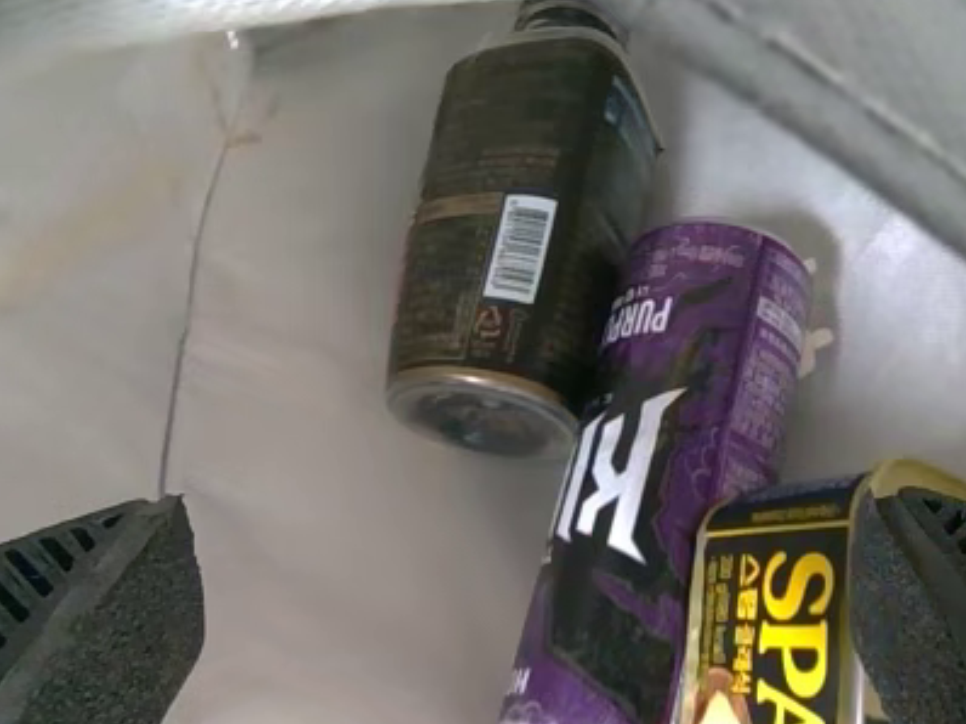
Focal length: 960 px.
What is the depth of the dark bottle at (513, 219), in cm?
30.5
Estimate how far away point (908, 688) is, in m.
0.098
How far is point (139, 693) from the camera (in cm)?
10.0
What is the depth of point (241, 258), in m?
0.301
